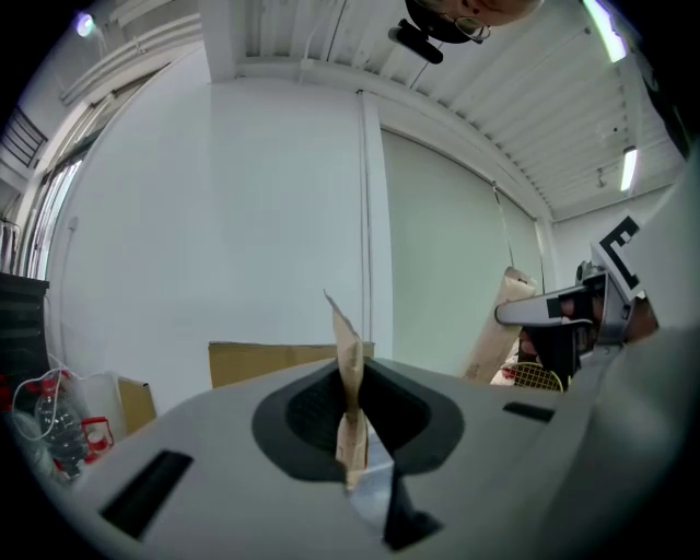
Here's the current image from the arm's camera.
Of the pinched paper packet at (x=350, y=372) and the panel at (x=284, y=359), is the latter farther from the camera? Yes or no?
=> Yes
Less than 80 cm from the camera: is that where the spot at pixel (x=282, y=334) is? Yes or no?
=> Yes
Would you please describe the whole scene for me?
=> This is a fisheye view from a gripper whose dark jaws are holding a thin brown paper-like item in front of a white wall and pale green panels. On the right, another gripper-like device with a black-and-white marker is near a brown paper-like item, and part of a person's head shows at the top. Pieces of cardboard and a clear bottle with red parts are toward the lower left, and bright lights hang from the white ceiling.
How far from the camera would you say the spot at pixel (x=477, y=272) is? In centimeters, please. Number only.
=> 114.5
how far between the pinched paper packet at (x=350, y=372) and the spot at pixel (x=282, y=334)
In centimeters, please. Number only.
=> 55.7
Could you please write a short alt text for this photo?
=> A fisheye view of a gripper pinching a thin brown paper-like item in a white-walled room.
